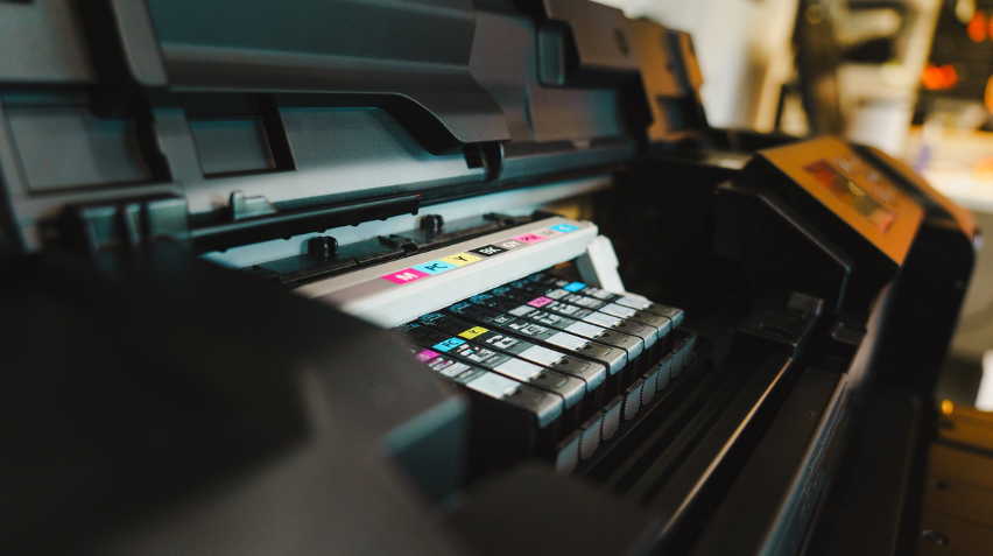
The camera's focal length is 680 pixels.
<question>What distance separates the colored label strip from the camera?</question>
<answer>261 mm</answer>
